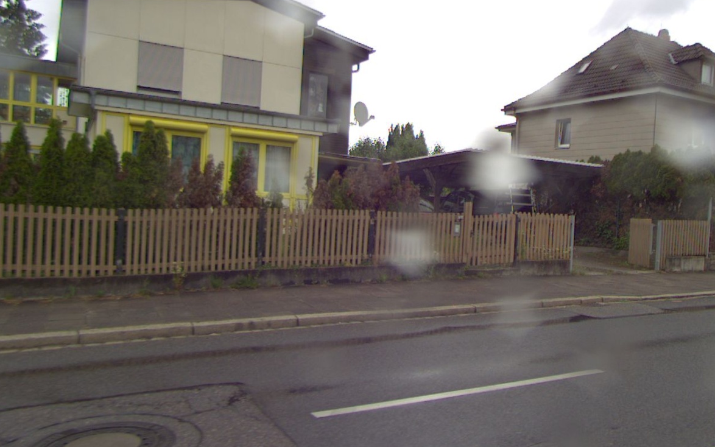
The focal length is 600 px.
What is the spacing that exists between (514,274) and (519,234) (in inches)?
43.2

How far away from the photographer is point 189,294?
886 cm

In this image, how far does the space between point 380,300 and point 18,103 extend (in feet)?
71.6

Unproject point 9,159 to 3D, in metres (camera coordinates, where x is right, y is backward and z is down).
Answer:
(-5.06, -9.13, -0.89)

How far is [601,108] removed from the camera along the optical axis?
25060 millimetres

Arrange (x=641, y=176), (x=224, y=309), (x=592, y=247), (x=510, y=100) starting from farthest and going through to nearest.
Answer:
1. (x=510, y=100)
2. (x=592, y=247)
3. (x=641, y=176)
4. (x=224, y=309)

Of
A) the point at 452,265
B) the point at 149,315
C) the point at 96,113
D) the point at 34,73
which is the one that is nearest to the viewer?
the point at 149,315

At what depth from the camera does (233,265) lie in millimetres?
9787

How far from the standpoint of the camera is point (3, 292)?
8.35 m

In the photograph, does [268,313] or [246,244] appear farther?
[246,244]

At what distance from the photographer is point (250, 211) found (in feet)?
32.8

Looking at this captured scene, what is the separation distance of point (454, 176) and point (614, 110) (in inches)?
298

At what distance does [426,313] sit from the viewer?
28.5ft

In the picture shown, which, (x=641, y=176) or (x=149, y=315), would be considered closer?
(x=149, y=315)

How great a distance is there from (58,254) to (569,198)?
1592 centimetres

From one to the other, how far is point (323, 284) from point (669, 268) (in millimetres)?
9282

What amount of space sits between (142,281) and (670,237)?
41.6 feet

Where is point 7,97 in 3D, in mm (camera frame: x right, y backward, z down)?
(-13761, -24697, -4787)

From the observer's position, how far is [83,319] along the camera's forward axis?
7203 mm

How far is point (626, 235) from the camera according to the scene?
1616 centimetres

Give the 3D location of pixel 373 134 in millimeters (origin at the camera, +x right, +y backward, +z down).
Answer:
(787, -28576, -4066)

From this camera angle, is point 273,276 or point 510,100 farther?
point 510,100

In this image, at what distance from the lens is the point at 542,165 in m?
18.8
